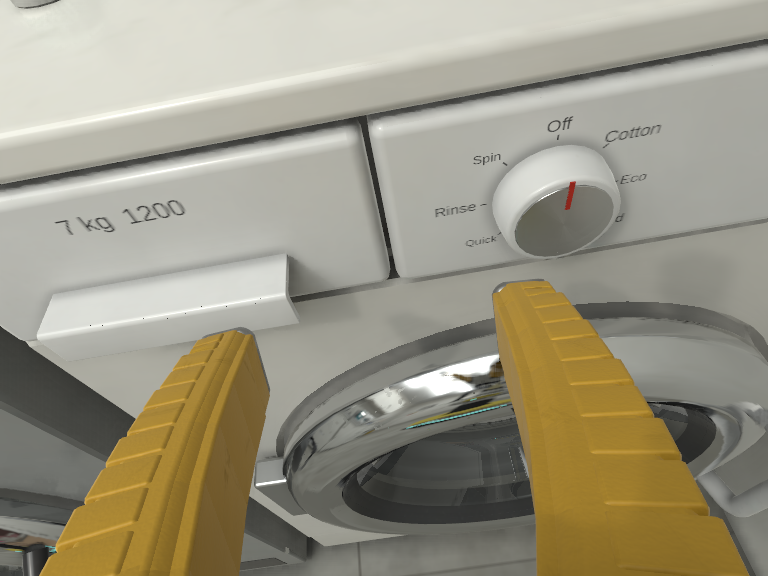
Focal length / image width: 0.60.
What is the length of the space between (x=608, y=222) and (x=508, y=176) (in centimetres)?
4.8

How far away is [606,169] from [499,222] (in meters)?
0.047

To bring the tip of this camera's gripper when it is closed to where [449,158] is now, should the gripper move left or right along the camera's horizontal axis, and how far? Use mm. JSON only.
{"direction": "right", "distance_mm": 29}

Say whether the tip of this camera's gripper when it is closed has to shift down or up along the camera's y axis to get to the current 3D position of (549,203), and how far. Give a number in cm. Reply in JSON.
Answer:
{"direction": "up", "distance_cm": 5.4}

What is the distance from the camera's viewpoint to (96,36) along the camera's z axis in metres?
0.212

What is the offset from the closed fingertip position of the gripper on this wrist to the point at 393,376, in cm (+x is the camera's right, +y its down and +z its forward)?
(0.9, 3.9, 14.9)

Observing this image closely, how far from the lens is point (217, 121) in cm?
17.4

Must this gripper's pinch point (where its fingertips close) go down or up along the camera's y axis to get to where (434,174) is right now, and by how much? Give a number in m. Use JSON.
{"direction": "up", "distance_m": 0.068}

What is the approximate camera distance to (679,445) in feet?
1.524

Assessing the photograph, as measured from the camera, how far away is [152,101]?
0.556 ft

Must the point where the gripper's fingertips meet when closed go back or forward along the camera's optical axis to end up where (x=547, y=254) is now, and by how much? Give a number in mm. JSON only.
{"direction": "forward", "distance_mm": 50}

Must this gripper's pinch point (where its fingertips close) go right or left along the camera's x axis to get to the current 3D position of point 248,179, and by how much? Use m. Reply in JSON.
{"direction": "left", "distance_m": 0.053}

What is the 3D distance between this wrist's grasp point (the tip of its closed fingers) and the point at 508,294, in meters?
0.048

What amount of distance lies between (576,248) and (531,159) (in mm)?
49

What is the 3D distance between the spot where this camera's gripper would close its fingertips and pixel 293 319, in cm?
7.4

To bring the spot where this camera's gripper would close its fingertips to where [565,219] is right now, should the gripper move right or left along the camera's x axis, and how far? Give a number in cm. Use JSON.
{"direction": "right", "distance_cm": 7.9}

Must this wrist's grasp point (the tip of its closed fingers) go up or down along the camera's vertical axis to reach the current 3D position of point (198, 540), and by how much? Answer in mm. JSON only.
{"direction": "down", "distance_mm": 22}

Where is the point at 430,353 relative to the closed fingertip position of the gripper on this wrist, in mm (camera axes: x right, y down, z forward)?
(33, 23, 144)

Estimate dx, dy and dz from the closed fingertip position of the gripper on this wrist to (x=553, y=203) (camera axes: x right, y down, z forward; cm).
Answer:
(7.1, -5.4, 2.5)

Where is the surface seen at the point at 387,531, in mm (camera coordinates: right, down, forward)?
(4, 283, 551)
